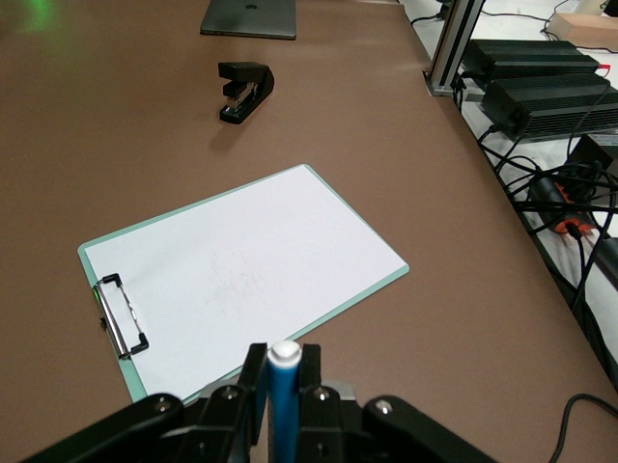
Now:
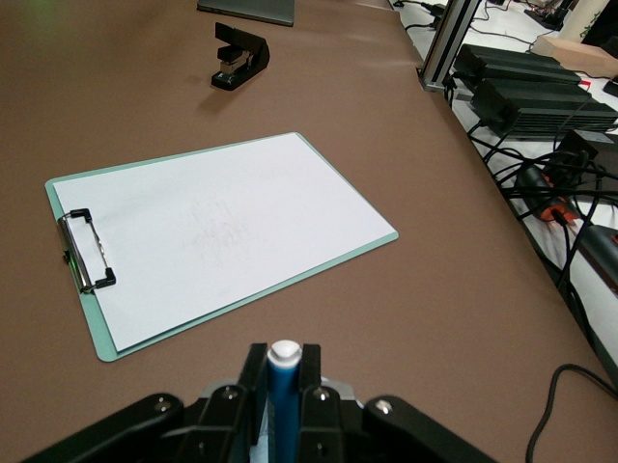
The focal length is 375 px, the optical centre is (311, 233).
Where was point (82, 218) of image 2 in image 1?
[113, 283]
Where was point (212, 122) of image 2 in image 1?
[224, 163]
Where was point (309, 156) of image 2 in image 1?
[319, 190]
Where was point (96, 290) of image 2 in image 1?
[132, 356]
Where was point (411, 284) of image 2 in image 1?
[423, 320]
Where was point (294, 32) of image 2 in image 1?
[297, 46]
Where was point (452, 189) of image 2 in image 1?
[463, 209]
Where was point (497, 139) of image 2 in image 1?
[510, 143]
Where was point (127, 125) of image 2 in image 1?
[145, 177]
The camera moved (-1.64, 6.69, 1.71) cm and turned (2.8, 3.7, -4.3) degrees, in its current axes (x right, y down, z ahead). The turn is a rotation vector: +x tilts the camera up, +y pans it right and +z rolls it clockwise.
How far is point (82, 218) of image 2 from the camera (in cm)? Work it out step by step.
Same point in image 1: (113, 283)
Lens distortion: small
With the camera's turn undone = (113, 283) rotated by (-2.8, -3.7, 4.3) degrees = (75, 287)
Parallax in y = 287 - 218 = 69 px
Pixels from centre = 287 - 233 = 54 px
Depth = (focal length * move down - pixels from centre * move ahead) / parallax = (375 * 6.69 - 54 * 1.71) / 69 = (2508.75 - 92.34) / 69 = 2416.41 / 69 = 35.0 cm
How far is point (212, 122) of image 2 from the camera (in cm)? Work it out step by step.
Same point in image 1: (224, 163)
Lens distortion: small
With the camera's turn undone = (224, 163) rotated by (-2.8, -3.7, 4.3) degrees = (204, 174)
Parallax in y = 174 - 122 = 52 px
Pixels from centre = 174 - 233 = -59 px
Depth = (focal length * move down - pixels from centre * move ahead) / parallax = (375 * 6.69 - (-59) * 1.71) / 52 = (2508.75 - (-100.89)) / 52 = 2609.64 / 52 = 50.2 cm
